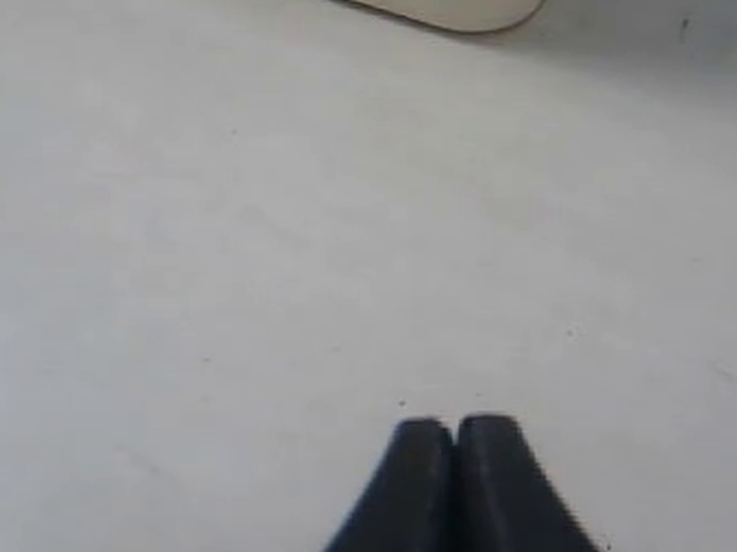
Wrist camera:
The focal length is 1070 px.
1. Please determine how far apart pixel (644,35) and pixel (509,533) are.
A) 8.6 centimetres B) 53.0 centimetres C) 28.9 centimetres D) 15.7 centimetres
B) 53.0 centimetres
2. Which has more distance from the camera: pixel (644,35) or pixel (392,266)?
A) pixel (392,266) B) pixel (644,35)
B) pixel (644,35)
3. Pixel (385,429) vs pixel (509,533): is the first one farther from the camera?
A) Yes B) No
A) Yes
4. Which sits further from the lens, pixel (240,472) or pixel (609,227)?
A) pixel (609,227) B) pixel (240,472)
A) pixel (609,227)
